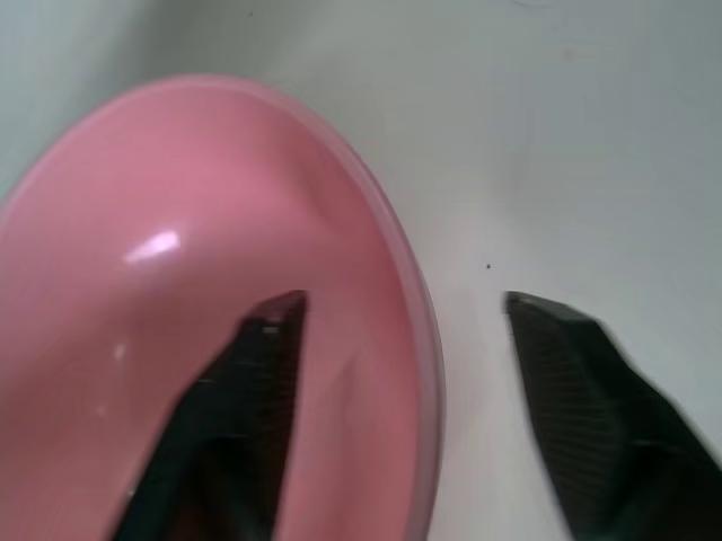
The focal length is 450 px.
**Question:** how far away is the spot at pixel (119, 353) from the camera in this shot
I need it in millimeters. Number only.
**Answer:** 149

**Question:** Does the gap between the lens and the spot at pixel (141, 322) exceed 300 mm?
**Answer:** Nope.

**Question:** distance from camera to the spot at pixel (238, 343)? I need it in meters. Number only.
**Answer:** 0.074

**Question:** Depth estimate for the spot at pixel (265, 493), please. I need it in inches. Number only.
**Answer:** 2.7

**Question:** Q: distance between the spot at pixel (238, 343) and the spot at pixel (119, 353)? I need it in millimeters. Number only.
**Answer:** 98

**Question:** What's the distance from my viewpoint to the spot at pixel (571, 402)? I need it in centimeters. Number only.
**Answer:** 7.0

